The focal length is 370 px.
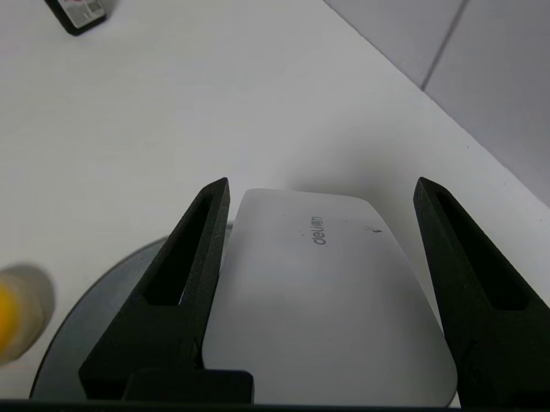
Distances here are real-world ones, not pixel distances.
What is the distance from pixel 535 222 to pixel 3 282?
15.87 inches

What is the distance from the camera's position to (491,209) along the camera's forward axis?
0.311 m

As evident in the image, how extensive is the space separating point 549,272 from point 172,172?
1.052ft

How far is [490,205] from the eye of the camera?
1.023 ft

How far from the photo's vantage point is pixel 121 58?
37.1cm

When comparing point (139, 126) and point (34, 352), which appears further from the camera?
point (139, 126)

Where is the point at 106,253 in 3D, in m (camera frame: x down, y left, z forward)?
(0.037, 0.130, 0.292)

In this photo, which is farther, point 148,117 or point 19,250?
point 148,117

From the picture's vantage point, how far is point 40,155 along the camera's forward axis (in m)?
0.325

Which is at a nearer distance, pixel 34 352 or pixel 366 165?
pixel 34 352

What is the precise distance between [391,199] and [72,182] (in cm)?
26.8

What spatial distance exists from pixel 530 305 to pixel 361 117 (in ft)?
0.922

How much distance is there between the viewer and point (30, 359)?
0.851 ft

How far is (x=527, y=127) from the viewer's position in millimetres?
275

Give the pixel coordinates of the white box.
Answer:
(319,286)

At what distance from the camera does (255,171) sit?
1.062 feet

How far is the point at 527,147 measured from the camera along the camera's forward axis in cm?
28.6

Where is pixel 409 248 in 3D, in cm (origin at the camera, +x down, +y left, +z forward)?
(3.4, -10.8, 29.6)
